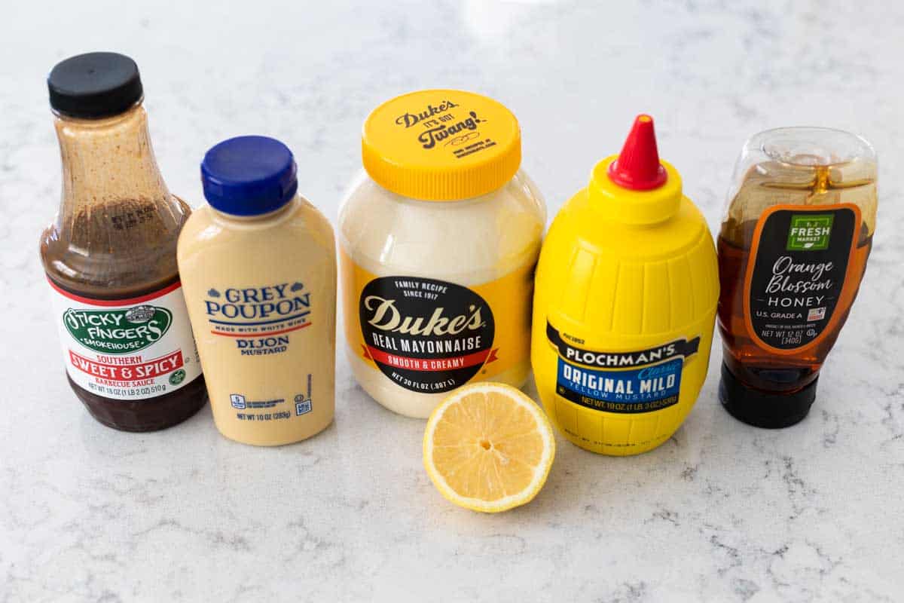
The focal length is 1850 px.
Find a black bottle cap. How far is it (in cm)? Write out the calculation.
Location: (764, 402)
Edge pixels: (719, 395), (809, 409)
Size in pixels = sqrt((809 - 719)**2 + (409 - 395)**2) = 91 px
True size ~ 5.1 cm
Distance = focal length * true size / size in pixels = 1850 * 5.1 / 91 = 103.7 cm
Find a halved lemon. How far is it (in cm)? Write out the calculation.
Location: (488, 448)
Edge pixels: (426, 424), (548, 470)
Size in pixels = sqrt((548 - 426)**2 + (470 - 424)**2) = 130 px
True size ~ 6.9 cm
Distance = focal length * true size / size in pixels = 1850 * 6.9 / 130 = 98.2 cm
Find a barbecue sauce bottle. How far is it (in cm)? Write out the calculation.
Location: (117, 253)
Edge pixels: (90, 55), (141, 430)
Size in pixels = sqrt((141 - 90)**2 + (430 - 55)**2) = 378 px
True size ~ 20.0 cm
Distance = focal length * true size / size in pixels = 1850 * 20.0 / 378 = 97.9 cm
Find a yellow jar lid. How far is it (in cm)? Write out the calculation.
Location: (440, 145)
Edge pixels: (361, 145), (520, 145)
Size in pixels = 520 - 361 = 159 px
True size ~ 8.4 cm
Distance = focal length * true size / size in pixels = 1850 * 8.4 / 159 = 97.7 cm
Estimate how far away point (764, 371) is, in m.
1.02
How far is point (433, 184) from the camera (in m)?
0.96
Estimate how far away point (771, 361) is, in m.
1.02
